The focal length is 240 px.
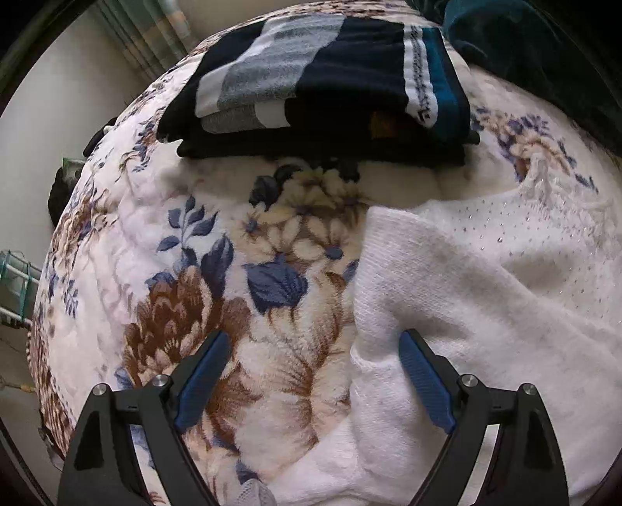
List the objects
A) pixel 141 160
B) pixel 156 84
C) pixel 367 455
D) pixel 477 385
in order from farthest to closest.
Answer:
1. pixel 156 84
2. pixel 141 160
3. pixel 367 455
4. pixel 477 385

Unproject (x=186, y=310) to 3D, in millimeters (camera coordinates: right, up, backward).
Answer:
(-99, -38, -169)

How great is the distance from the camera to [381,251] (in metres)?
0.122

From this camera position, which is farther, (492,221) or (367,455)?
(492,221)

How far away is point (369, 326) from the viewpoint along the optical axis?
0.118 metres

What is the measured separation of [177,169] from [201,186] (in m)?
0.065

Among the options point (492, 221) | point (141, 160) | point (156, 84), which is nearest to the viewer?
point (492, 221)

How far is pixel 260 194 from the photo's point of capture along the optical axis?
7.77 inches

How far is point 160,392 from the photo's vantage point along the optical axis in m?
0.062

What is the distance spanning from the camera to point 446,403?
0.062m

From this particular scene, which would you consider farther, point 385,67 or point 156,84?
point 156,84

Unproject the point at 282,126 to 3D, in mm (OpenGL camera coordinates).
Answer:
(-23, 113, -176)

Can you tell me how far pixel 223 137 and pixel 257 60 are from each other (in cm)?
8.6

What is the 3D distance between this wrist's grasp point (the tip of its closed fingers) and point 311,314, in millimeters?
22

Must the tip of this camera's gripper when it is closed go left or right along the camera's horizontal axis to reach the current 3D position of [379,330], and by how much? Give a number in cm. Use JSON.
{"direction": "right", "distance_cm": 3.6}

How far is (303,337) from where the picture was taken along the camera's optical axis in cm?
14.8

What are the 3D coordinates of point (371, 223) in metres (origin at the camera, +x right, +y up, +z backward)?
(0.033, 0.021, -0.127)

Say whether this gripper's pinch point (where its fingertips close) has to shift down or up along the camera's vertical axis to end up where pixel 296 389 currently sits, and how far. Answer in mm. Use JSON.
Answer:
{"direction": "down", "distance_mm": 46}

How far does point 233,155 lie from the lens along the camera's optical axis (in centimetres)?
22.8

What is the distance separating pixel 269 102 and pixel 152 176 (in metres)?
0.207

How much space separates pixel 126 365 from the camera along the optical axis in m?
0.160

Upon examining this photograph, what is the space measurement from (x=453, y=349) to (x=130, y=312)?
10.38 inches

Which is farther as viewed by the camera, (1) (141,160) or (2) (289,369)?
(1) (141,160)

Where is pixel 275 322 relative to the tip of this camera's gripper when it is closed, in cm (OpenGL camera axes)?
(-2.3, -0.5, -2.4)

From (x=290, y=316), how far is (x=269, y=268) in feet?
0.126

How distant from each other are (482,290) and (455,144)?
11.5 cm

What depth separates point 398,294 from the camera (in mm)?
116
